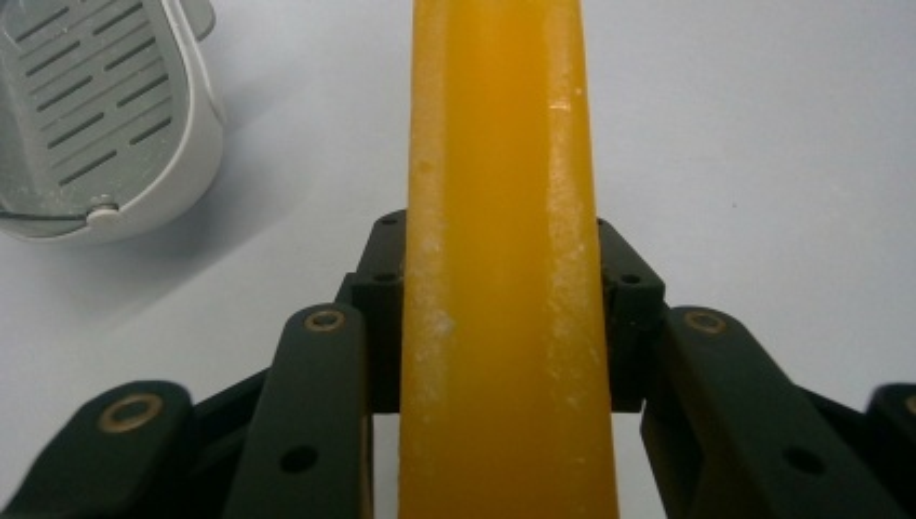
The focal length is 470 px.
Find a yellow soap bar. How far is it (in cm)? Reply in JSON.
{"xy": [506, 442], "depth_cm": 6.9}
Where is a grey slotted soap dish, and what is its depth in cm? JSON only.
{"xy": [113, 117], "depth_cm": 16.9}
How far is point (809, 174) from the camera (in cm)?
22.0
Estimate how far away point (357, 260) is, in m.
0.197
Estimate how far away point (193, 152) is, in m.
0.154
